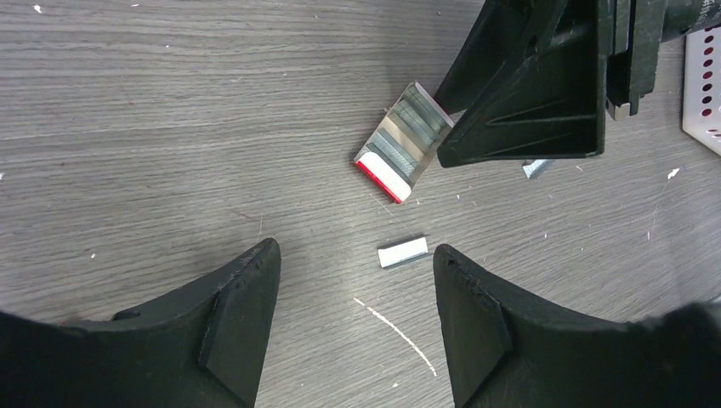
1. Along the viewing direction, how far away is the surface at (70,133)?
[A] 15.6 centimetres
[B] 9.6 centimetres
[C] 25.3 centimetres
A
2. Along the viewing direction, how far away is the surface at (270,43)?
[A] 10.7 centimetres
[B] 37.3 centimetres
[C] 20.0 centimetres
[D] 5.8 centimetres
C
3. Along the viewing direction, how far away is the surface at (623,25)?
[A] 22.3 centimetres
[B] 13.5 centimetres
B
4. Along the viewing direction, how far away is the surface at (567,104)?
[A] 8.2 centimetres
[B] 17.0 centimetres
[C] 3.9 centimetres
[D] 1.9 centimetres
B
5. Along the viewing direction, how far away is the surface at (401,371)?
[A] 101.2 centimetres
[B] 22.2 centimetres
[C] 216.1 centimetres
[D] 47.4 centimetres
B
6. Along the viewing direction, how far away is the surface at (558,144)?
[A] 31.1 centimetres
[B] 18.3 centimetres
B
